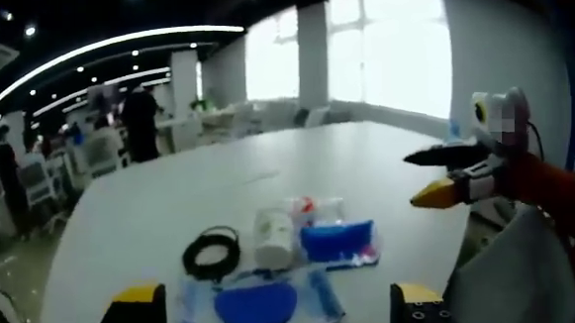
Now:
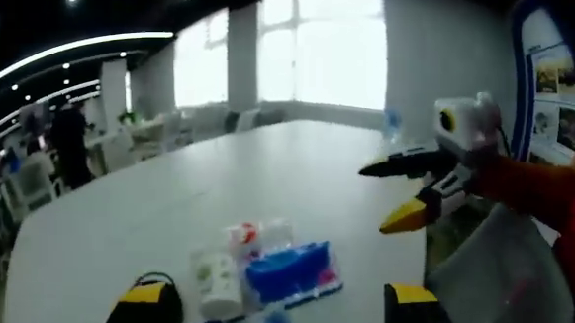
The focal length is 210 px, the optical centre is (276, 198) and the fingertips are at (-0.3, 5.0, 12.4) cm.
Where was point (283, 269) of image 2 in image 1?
[330, 236]
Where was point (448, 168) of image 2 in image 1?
[481, 158]
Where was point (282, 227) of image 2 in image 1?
[336, 205]
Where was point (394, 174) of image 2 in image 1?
[434, 164]
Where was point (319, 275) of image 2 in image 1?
[361, 248]
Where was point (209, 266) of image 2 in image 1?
[270, 221]
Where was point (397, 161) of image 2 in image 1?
[437, 151]
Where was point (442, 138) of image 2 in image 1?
[478, 131]
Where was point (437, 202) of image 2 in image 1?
[466, 182]
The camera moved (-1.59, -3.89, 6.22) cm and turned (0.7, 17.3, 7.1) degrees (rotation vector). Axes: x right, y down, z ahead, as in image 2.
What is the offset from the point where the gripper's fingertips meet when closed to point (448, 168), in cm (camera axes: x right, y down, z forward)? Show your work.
Same point in image 1: (481, 158)
Lens distortion: too large to triangulate
Estimated depth ≈ 19.2 cm
Right of the camera ≈ 21.1 cm
Down from the camera ≈ -3.6 cm
From the fingertips = (right, down, depth) - fingertips = (21.1, -3.6, 19.2) - (-0.3, 5.0, 12.4) = (21.4, -8.6, 6.8) cm
Between the fingers? no
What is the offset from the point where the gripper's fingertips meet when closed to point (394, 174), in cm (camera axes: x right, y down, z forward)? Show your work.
Same point in image 1: (434, 164)
Lens distortion: too large to triangulate
Estimated depth ≈ 24.0 cm
Right of the camera ≈ 15.2 cm
Down from the camera ≈ -3.0 cm
From the fingertips = (right, down, depth) - fingertips = (15.2, -3.0, 24.0) - (-0.3, 5.0, 12.4) = (15.5, -8.0, 11.6) cm
Between the fingers? no
